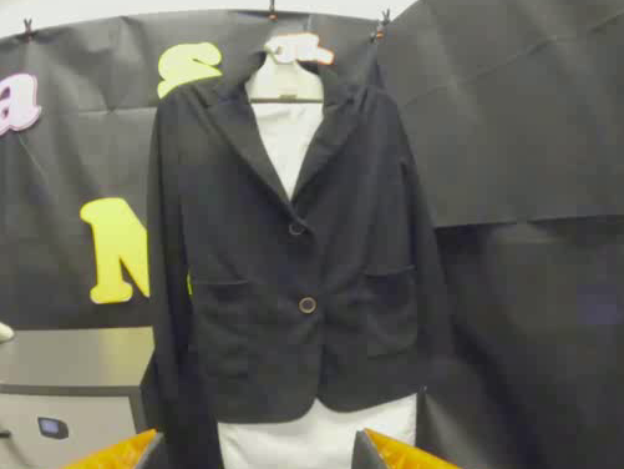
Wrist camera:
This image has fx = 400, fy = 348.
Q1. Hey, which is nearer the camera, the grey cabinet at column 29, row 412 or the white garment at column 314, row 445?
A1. grey cabinet

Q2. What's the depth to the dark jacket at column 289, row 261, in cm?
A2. 57.3

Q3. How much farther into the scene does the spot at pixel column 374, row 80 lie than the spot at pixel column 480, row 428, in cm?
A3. 40.2

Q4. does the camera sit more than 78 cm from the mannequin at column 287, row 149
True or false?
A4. False

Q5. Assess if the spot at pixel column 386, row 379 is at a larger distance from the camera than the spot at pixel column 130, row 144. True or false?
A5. False

